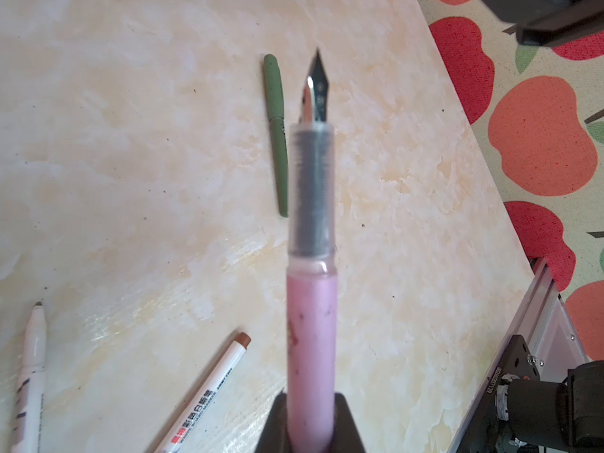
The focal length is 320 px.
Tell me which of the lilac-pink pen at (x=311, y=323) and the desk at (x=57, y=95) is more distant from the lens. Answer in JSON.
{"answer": "desk"}
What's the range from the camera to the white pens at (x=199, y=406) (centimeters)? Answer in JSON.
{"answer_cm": 19.5}
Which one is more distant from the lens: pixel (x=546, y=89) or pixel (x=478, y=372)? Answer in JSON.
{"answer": "pixel (x=546, y=89)"}
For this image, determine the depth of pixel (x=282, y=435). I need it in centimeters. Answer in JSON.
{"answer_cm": 7.5}
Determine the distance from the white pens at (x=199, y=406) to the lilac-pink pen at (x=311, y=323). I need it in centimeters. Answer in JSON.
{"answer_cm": 16.3}
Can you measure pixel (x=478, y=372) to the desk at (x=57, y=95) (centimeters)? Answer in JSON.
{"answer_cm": 46.4}
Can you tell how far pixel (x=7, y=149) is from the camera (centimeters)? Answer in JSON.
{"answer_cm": 17.5}
